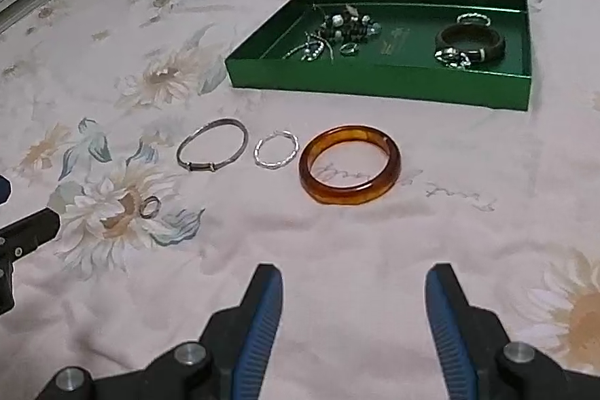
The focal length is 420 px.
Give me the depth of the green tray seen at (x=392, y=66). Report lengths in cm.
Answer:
35
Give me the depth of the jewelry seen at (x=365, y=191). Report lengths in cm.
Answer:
29
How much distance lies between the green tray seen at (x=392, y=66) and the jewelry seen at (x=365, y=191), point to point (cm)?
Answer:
12
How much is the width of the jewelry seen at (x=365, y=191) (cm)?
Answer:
8
